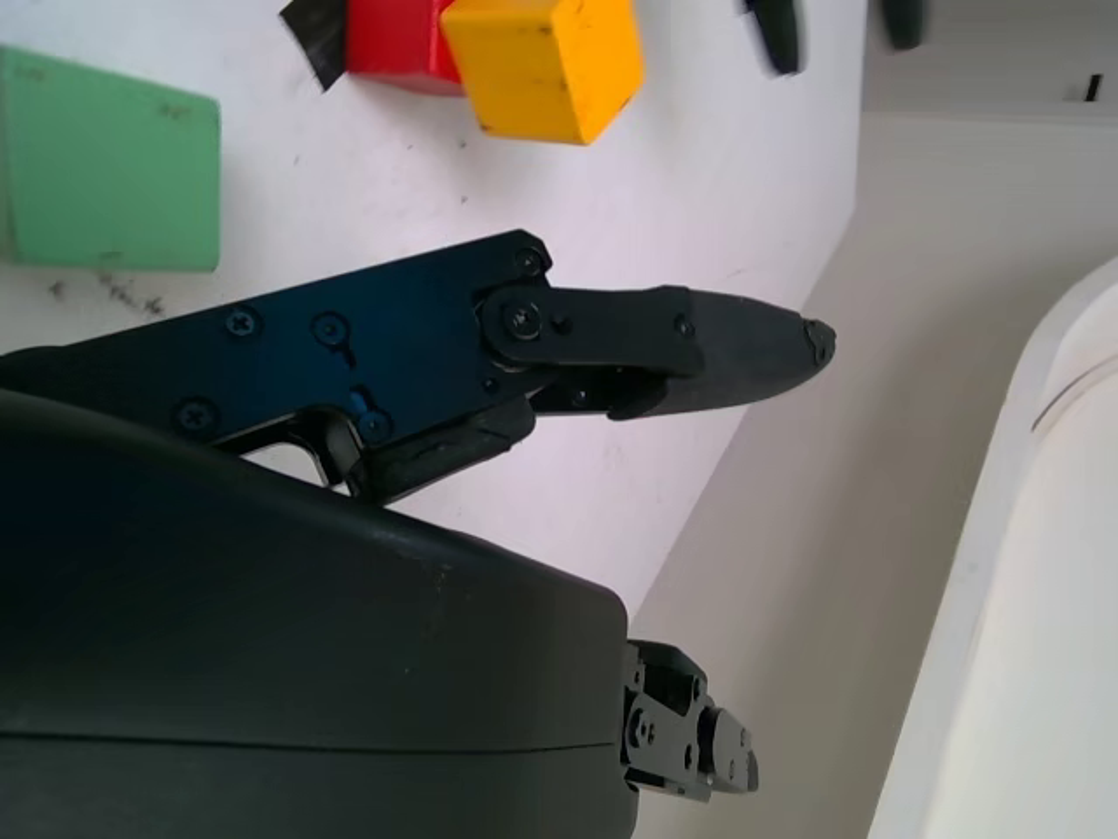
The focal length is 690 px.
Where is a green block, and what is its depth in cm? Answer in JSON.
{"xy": [110, 158], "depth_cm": 16.6}
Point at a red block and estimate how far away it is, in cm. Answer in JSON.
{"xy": [397, 48], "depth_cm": 24.4}
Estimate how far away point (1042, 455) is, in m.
0.985
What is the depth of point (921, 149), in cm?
144.2
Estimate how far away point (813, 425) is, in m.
1.141
